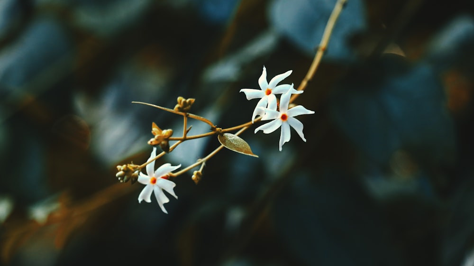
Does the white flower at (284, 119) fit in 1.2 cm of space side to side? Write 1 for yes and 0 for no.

0

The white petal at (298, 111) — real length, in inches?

0.5 in

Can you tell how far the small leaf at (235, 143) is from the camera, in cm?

28.6 cm

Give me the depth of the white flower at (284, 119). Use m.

0.283 m

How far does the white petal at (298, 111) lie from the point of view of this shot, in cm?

27.8 cm

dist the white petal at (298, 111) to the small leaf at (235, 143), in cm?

3.4 cm

